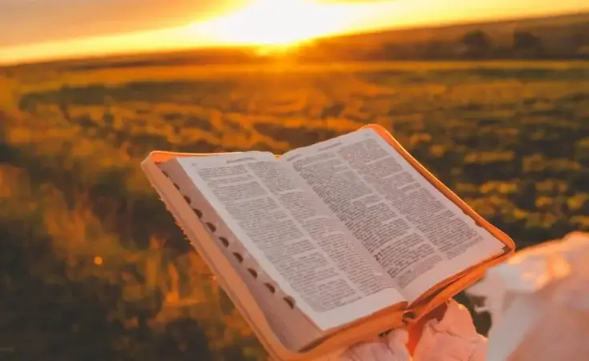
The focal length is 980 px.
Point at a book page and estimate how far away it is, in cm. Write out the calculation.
Location: (292, 237)
Edges: (191, 157), (372, 312)
Size in the image = sqrt((372 - 191)^2 + (312 - 157)^2) = 238 px
Real size: about 16.0 cm
Distance from the camera = focal length * real size / size in the image = 980 * 16.0 / 238 = 65.9 cm
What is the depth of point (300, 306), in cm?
60.4
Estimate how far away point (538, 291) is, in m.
0.494
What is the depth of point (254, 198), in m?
0.678
